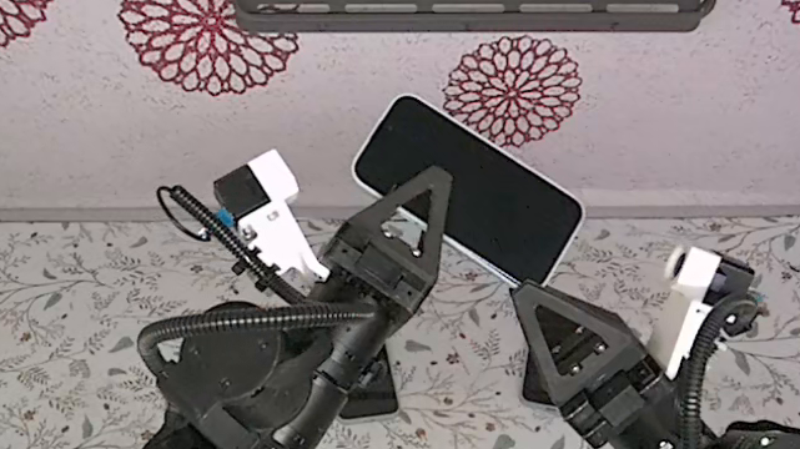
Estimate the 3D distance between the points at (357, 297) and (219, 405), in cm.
12.6
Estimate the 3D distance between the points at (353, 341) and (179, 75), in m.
0.662
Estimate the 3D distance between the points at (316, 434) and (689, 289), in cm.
25.3
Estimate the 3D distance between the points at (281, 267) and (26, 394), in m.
0.589
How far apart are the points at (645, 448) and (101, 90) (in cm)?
79.6
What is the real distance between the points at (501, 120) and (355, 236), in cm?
68.8
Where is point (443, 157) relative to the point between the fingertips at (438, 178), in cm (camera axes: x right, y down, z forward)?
0.4, -1.4, 0.3
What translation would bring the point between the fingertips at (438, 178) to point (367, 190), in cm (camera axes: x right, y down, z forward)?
-4.7, 0.9, -1.4
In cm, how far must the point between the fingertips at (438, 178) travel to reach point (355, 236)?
9.1
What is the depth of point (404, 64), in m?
1.113
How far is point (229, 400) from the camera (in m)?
0.475
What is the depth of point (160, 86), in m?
1.123
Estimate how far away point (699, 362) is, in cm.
50.1
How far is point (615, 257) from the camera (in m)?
1.195
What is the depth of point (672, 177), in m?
1.261
